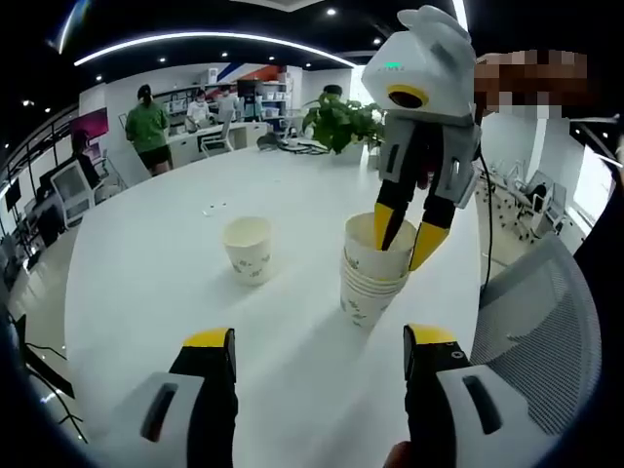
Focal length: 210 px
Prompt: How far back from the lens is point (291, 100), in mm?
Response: roughly 5333 mm

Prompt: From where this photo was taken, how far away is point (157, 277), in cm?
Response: roughly 27.7 cm

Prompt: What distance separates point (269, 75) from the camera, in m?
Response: roughly 4.752 m

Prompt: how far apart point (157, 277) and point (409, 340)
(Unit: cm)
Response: roughly 38.0 cm

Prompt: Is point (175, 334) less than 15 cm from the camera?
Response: no

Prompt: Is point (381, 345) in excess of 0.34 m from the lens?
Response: no

